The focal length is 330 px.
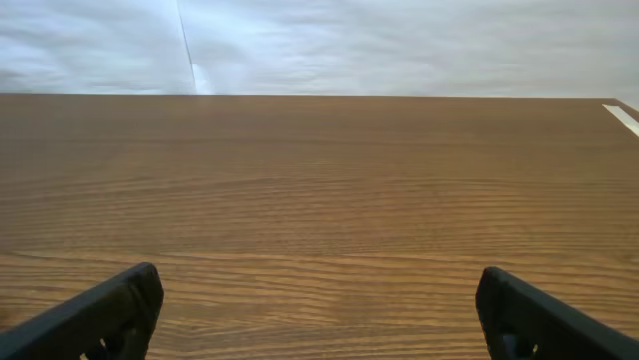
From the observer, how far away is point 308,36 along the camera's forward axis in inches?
22.05

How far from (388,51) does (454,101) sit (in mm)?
154

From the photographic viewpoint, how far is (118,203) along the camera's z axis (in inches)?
14.83

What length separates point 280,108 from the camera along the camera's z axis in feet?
1.885

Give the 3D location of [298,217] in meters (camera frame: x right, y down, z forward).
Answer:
(-0.022, 0.037, 0.359)

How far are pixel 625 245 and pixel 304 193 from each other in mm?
337

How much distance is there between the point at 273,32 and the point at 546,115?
491 millimetres

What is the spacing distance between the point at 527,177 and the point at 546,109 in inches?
9.59

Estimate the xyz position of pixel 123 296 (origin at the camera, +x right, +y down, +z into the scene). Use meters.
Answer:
(-0.048, 0.028, 0.081)

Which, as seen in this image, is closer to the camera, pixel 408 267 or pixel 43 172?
pixel 408 267

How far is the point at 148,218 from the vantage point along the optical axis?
357 millimetres

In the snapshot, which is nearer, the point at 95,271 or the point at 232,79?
the point at 95,271

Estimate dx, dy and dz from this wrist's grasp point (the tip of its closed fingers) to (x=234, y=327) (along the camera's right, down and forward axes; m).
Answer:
(-0.067, 0.084, 0.159)

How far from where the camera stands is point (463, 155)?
459 millimetres

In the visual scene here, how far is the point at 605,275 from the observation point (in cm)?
29.9

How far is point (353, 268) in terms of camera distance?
12.02 inches

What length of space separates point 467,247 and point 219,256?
24.5 centimetres

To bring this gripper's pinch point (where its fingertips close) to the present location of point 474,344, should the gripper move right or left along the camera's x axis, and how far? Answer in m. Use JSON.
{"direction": "right", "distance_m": 0.120}

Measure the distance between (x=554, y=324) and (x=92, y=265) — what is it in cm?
35.6

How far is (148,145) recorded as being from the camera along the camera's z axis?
48.0 cm

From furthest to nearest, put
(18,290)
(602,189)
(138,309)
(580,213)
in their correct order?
(602,189), (580,213), (18,290), (138,309)

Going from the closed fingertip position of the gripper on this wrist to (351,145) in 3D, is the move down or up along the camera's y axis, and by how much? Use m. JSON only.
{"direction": "up", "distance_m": 0.086}

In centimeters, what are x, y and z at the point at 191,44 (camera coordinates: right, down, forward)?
(-22.2, -24.3, 57.0)

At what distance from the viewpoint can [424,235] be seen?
1.108 feet

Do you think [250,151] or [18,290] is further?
[250,151]

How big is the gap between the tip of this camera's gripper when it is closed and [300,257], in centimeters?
22.0

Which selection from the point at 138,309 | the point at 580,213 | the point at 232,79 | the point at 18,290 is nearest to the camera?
the point at 138,309
